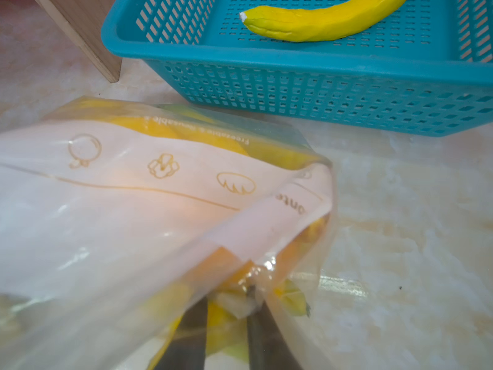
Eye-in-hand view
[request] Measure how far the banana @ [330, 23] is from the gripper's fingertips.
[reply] Approximately 0.281 metres.
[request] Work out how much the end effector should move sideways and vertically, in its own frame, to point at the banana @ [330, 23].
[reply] Right by 0.118 metres, then up by 0.129 metres.
